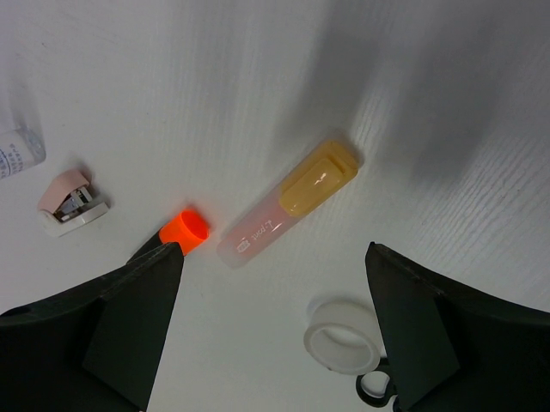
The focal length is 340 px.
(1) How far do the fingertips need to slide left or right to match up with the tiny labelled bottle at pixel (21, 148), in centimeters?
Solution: left: 19.8 cm
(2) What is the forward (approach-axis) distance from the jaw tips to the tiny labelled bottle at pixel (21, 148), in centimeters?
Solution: 12.3 cm
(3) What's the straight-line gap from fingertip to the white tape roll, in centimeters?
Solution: 13.0 cm
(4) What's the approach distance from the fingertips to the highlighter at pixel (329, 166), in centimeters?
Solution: 4.2 cm
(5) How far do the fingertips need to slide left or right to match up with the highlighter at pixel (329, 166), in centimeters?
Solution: right: 2.8 cm
